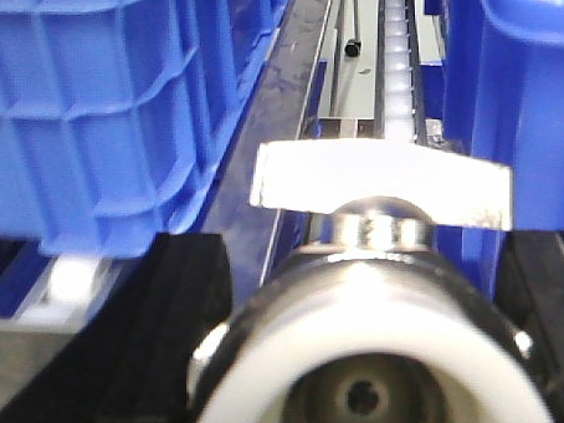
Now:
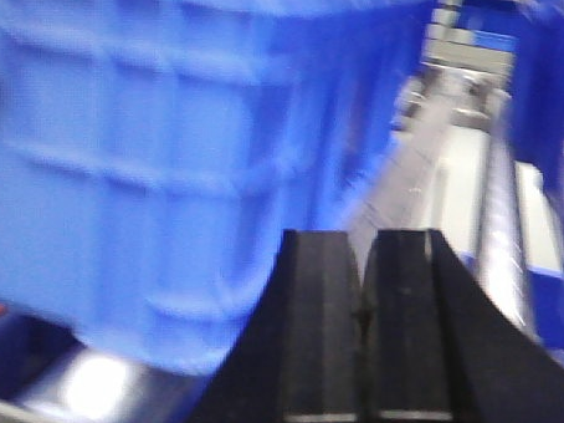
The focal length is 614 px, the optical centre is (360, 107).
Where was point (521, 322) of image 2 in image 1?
[428, 130]
